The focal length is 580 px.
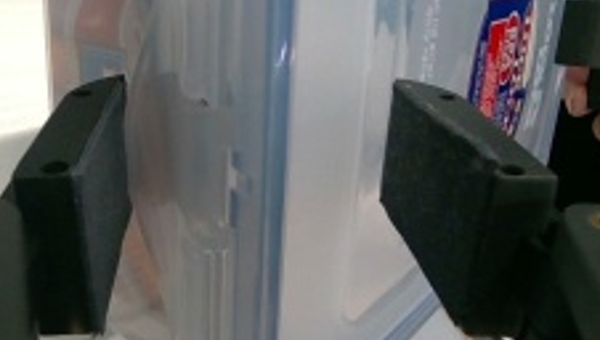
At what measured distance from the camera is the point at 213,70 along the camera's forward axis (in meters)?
0.10

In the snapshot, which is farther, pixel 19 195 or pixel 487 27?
pixel 487 27

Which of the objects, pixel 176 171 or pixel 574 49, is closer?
pixel 176 171

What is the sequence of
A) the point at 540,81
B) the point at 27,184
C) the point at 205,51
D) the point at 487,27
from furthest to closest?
the point at 540,81 → the point at 487,27 → the point at 205,51 → the point at 27,184

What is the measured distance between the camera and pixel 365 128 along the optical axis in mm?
136

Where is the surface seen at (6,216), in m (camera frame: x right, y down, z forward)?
(-0.037, 0.006, 0.070)

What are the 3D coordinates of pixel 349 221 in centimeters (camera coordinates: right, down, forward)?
(1.1, 1.2, 14.1)

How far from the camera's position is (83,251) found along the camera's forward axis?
3.07 inches

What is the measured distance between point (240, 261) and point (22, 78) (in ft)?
1.21

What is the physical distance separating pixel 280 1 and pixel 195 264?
56mm

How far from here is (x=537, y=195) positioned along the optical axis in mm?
82

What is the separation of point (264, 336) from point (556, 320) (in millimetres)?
57

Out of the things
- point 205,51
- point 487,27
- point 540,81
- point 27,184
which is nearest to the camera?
point 27,184

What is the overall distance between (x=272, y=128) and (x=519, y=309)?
0.152ft

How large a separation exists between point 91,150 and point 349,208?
0.07 m

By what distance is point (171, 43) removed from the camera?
0.10m

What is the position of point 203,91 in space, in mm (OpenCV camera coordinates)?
(-18, -14, 102)

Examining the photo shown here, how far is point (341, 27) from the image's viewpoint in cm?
11.1

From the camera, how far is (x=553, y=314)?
0.08 meters

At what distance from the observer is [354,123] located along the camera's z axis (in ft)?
0.42

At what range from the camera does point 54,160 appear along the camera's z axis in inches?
3.07

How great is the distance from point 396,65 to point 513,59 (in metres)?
0.09
